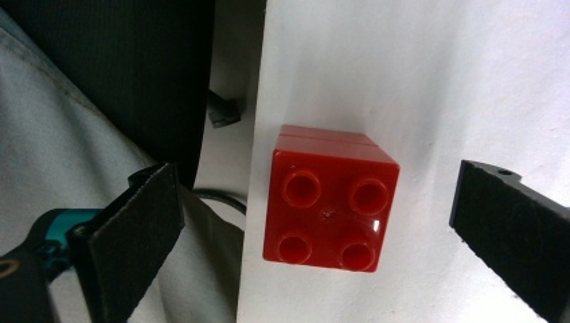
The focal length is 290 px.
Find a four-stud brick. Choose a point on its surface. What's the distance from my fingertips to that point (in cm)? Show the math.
Where the fingertips would meet: pixel (307, 178), depth ≈ 11.2 cm
Four-stud brick: pixel (332, 198), depth ≈ 7.1 cm
Forward = object depth - fingertip depth = 7.1 - 11.2 = -4.1 cm
Right of the fingertips ≈ 0.3 cm
Down from the fingertips ≈ 0.3 cm
Straight-line distance = sqrt(forward^2 + right^2 + down^2) = sqrt((-4.1)^2 + 0.3^2 + 0.3^2) = 4.1 cm
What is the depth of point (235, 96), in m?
0.586
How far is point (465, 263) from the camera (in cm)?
12.1
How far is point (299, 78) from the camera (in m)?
0.101
